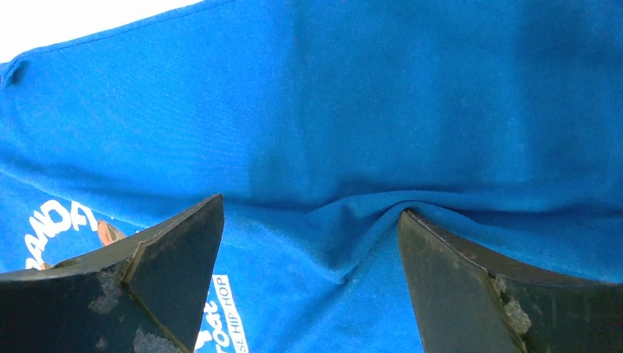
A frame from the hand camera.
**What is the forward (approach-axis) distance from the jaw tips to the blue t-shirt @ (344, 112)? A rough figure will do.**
The blue t-shirt @ (344, 112): 3 cm.

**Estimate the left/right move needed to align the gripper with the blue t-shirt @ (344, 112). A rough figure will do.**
Probably 2 cm right.

